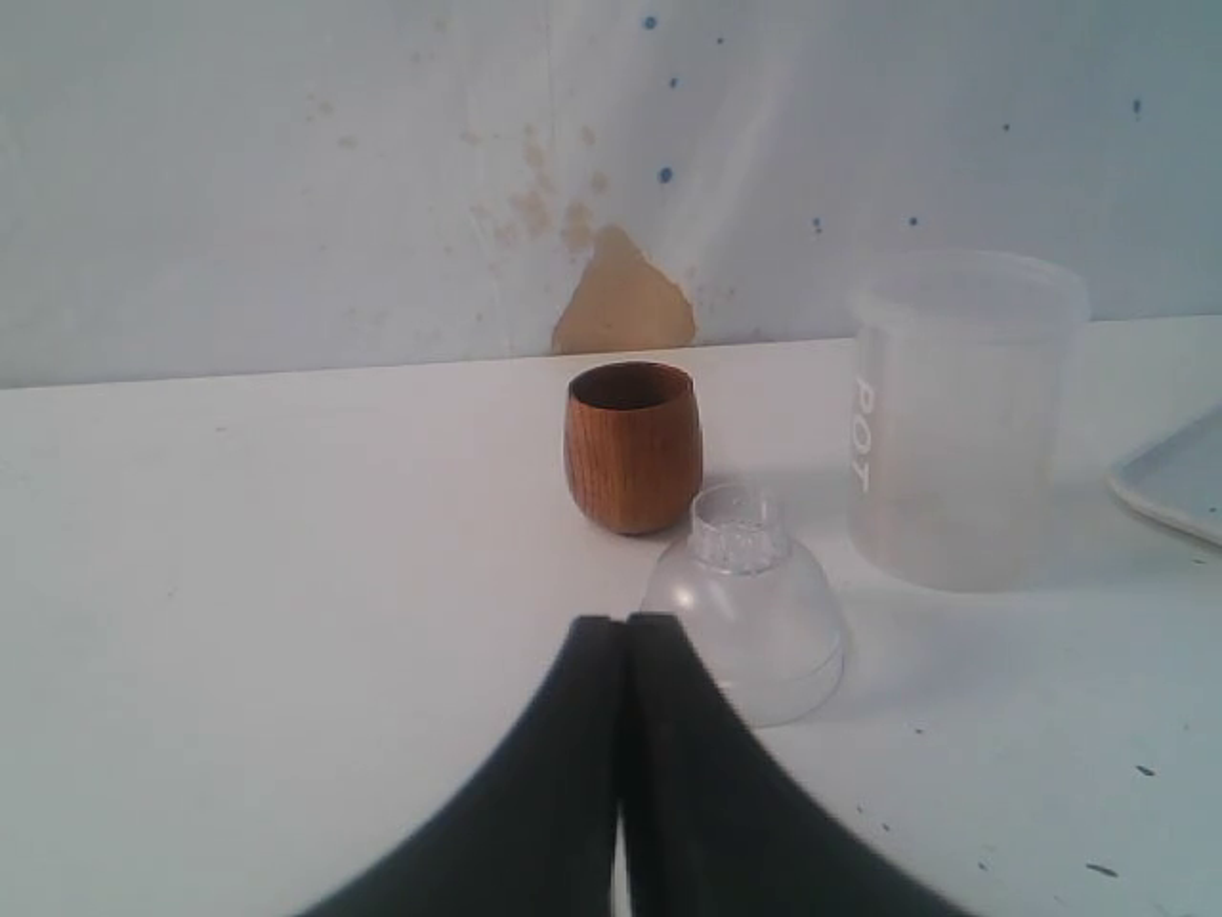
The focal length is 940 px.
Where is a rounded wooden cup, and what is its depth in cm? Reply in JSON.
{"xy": [634, 447], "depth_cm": 47.2}
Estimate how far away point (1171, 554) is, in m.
0.468
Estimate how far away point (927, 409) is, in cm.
41.6
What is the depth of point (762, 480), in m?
0.557
